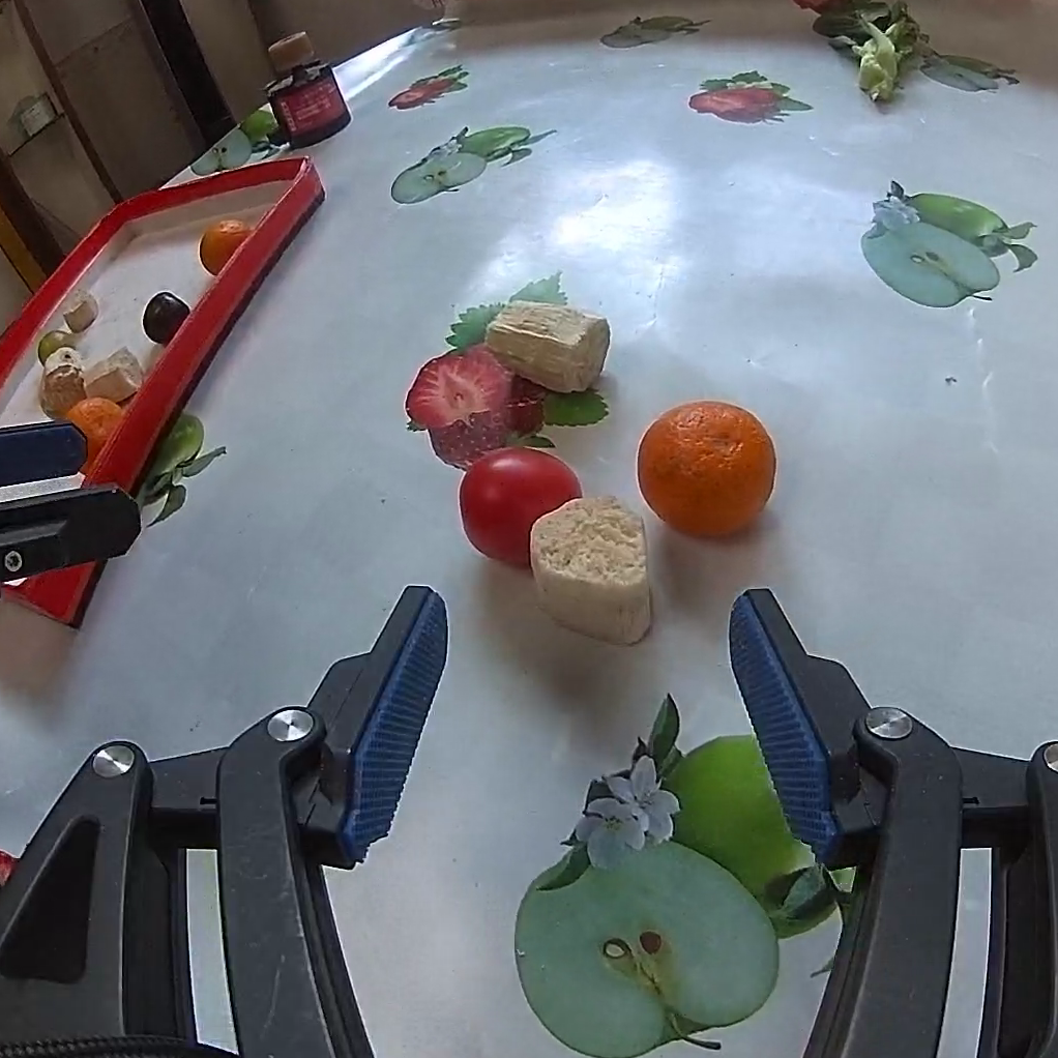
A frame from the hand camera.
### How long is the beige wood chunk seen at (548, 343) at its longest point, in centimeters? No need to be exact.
Somewhere around 4 centimeters.

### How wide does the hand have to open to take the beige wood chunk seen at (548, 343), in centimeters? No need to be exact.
Somewhere near 3 centimeters.

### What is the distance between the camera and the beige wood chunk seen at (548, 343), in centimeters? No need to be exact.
Approximately 20 centimeters.

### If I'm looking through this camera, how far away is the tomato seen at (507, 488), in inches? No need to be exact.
6 inches, roughly.

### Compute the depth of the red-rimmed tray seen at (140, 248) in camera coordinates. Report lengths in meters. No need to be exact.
Its depth is about 0.37 meters.

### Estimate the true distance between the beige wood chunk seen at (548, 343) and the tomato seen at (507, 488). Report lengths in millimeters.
About 56 millimeters apart.

